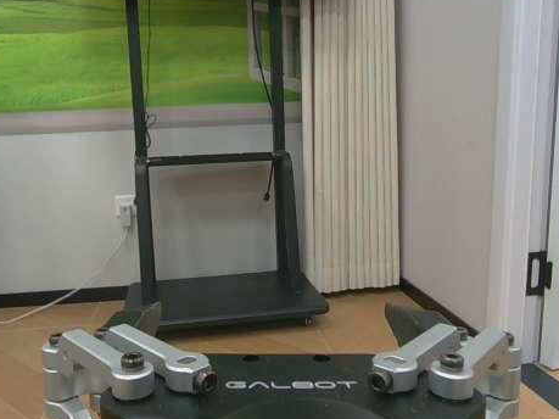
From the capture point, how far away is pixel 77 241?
1.876 m

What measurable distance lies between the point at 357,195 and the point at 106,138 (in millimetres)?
1006

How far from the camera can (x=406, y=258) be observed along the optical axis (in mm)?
1937

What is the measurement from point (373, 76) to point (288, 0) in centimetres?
43.5

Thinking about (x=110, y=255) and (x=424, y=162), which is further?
(x=110, y=255)

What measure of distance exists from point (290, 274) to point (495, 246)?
27.01 inches

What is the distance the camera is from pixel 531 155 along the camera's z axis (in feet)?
4.216

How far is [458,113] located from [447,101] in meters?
0.077

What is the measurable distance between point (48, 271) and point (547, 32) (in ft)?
6.152

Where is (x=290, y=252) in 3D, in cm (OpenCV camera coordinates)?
(3.8, 15.5, 173.4)

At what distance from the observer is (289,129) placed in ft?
6.371

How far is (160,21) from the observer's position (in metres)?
1.774

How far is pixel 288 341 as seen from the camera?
1563 mm

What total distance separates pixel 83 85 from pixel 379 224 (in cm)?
126.6

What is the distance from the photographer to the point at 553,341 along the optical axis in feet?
4.439

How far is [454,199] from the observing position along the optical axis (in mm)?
1569

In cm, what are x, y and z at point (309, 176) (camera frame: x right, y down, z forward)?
(11.6, -13.1, 185.7)

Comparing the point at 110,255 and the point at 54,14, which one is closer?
the point at 54,14

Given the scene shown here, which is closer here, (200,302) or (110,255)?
(200,302)

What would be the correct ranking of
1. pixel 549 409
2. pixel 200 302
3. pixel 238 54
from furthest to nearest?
pixel 238 54, pixel 200 302, pixel 549 409

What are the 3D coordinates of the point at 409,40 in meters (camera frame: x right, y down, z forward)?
(0.478, -0.622, 1.769)

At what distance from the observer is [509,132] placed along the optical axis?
1.279 meters

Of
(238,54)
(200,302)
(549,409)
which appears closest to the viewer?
(549,409)
